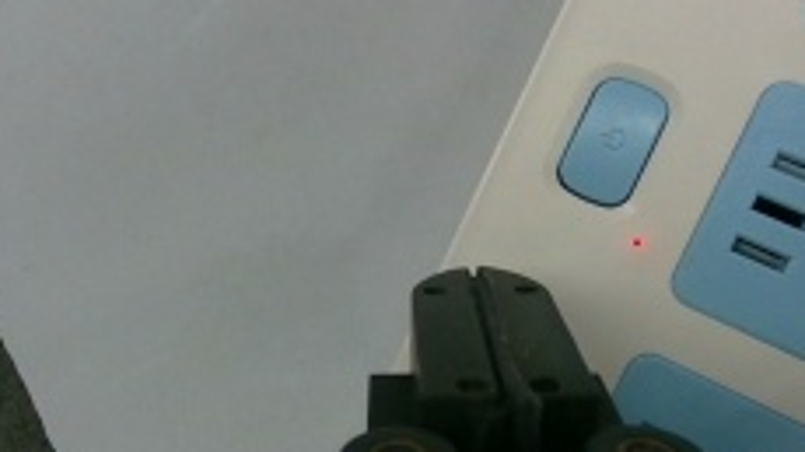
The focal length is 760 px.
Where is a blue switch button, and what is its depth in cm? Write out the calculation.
Location: (614, 138)
Edge pixels: (582, 198), (641, 87)
Size in the image = sqrt((641 - 582)^2 + (198 - 87)^2) = 126 px
True size ≈ 1.8 cm
Distance = focal length * true size / size in the image = 760 * 1.8 / 126 = 10.9 cm
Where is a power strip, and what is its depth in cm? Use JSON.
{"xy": [789, 211], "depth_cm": 10.5}
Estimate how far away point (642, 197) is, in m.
0.110
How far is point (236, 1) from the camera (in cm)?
15.9
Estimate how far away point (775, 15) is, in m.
0.106
